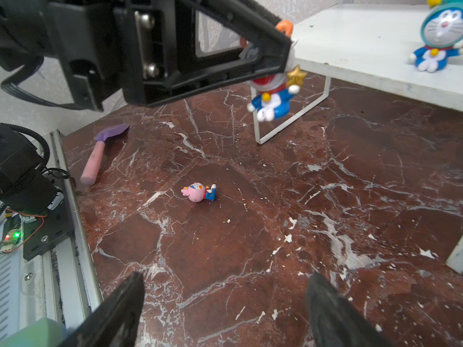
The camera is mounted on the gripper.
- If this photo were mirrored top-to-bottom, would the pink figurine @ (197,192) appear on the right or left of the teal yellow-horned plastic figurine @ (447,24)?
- Left
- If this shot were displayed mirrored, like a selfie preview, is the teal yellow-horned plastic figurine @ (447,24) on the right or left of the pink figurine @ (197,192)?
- Left
